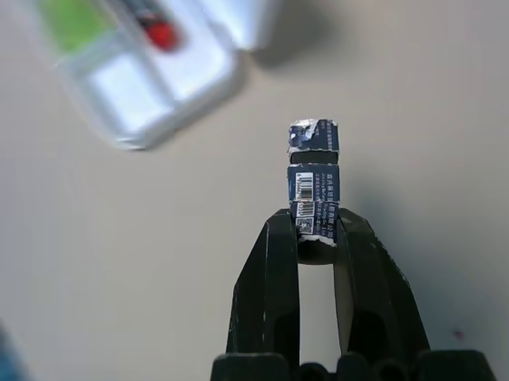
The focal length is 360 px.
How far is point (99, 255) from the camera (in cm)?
20.4
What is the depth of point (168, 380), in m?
0.195
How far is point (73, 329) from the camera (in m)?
0.200
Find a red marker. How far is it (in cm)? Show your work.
Location: (146, 11)
Opposite edges: (135, 19), (156, 3)
Apparent size = √((156 - 135)² + (19 - 3)²) = 26 px
True size ≈ 1.5 cm
Depth = focal length × true size / apparent size = 360 × 1.5 / 26 = 20.8 cm
